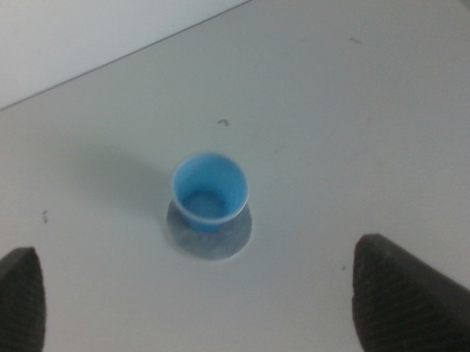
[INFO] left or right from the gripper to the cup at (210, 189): Right.
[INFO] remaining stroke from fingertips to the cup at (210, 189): 0.40 m.
